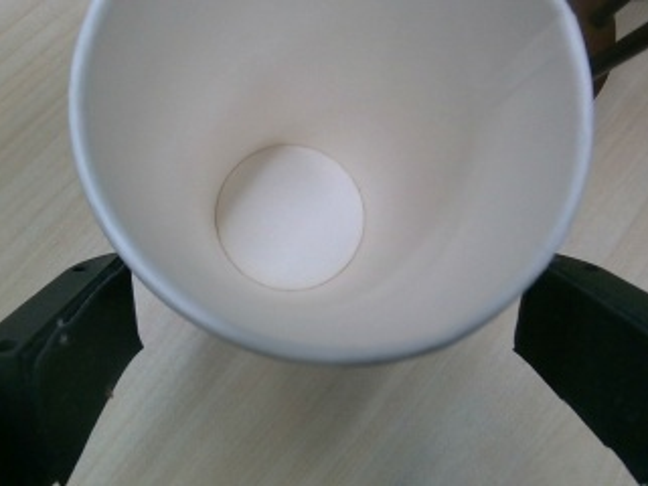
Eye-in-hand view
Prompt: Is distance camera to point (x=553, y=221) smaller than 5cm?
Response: No.

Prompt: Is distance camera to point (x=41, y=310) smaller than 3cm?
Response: No.

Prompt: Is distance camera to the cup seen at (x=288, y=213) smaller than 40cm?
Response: Yes.

